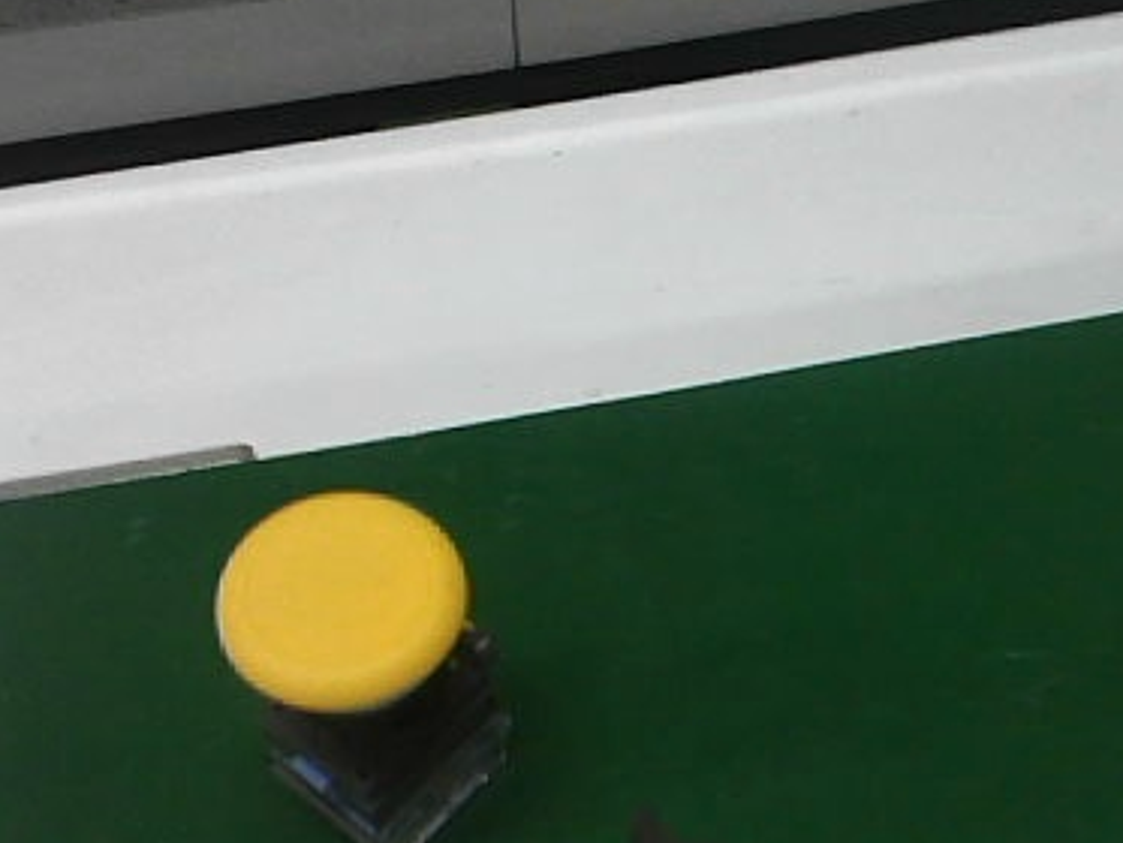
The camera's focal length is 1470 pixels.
The real width of the yellow button is roughly 3.6 cm.
